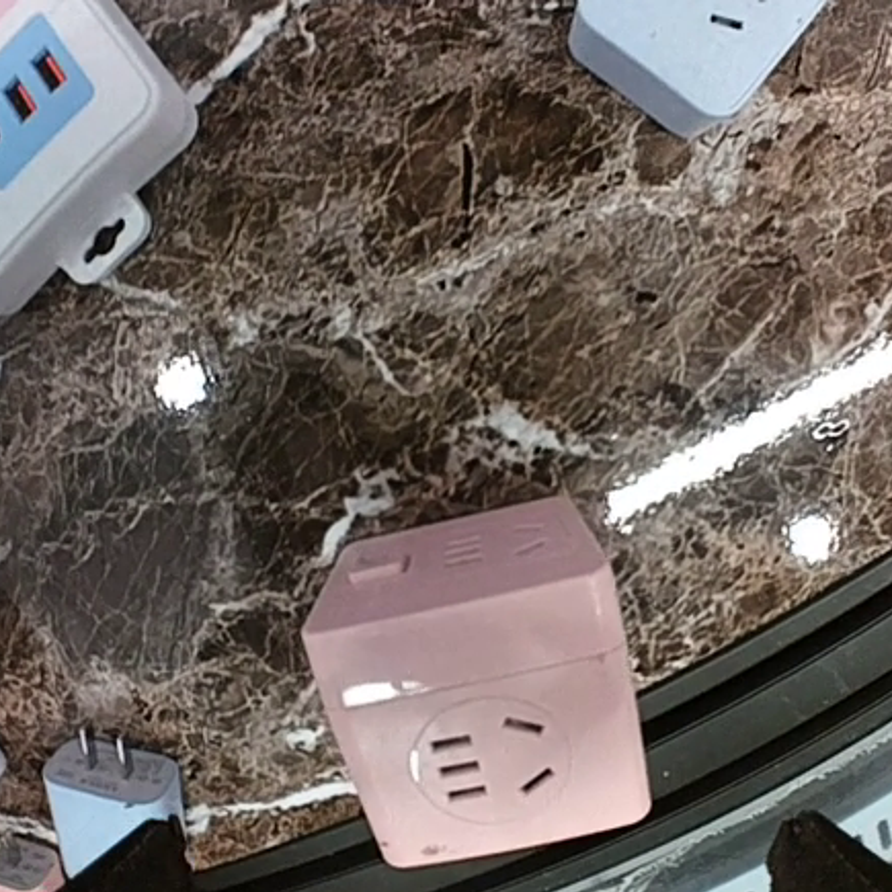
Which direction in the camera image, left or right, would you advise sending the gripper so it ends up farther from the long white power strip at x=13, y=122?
right

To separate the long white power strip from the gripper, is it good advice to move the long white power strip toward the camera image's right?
no

